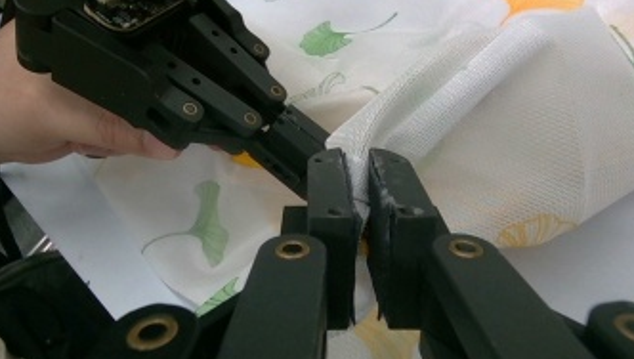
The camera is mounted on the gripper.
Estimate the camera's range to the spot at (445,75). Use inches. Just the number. 5.1
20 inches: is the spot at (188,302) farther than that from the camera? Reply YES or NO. NO
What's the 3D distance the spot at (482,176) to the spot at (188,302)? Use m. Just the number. 0.148
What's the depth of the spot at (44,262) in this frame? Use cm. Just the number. 42.8
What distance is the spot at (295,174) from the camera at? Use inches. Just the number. 6.4
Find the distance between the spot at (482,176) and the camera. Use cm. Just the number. 14.0
